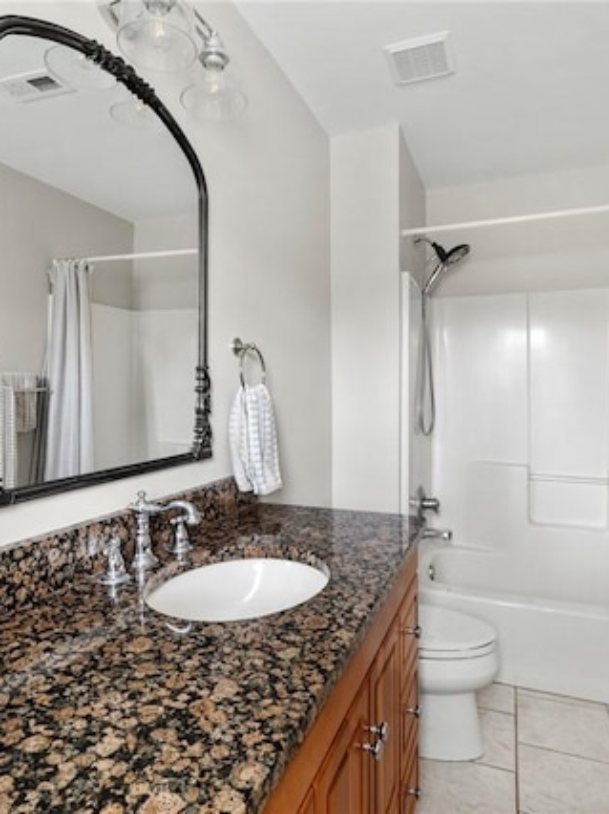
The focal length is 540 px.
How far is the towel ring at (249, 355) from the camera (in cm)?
166.2
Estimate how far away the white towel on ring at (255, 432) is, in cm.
156.8
